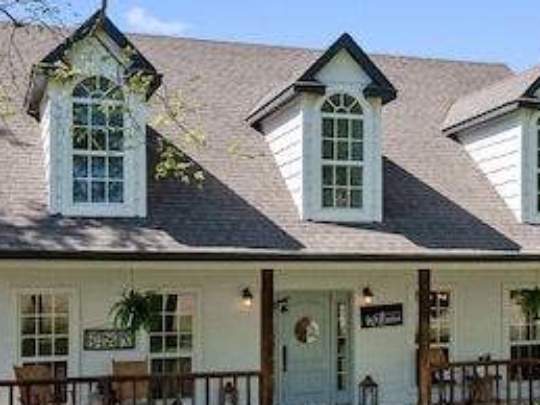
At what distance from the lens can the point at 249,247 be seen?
12269mm

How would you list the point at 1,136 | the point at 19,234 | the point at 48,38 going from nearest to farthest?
the point at 19,234, the point at 1,136, the point at 48,38

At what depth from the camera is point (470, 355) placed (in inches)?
582

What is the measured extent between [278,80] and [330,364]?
6.29 m

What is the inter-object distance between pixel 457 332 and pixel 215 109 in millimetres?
6303

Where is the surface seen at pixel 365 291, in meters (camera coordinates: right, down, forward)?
(1.73, 1.60, 14.39)

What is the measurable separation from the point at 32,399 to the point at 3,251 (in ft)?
9.17

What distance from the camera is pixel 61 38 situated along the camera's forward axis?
1589 centimetres

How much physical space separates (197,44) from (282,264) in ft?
23.8

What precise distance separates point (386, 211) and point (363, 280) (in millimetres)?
1423

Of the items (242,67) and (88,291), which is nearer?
(88,291)

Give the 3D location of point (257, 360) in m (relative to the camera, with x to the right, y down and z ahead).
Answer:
(-0.21, 2.74, 13.93)

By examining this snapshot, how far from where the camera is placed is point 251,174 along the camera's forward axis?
14353mm

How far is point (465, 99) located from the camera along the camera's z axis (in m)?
17.0

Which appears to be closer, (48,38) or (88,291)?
(88,291)

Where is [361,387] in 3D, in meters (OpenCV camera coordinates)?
(1.64, 3.29, 14.14)

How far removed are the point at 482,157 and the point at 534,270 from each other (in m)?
2.40

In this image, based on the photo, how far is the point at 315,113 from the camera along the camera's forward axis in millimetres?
13690

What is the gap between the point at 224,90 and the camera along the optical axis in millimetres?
16641

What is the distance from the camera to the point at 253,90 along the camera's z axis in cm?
1683

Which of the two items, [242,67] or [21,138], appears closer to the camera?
[21,138]

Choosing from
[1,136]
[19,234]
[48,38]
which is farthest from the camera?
[48,38]

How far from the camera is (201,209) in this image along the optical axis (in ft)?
43.1
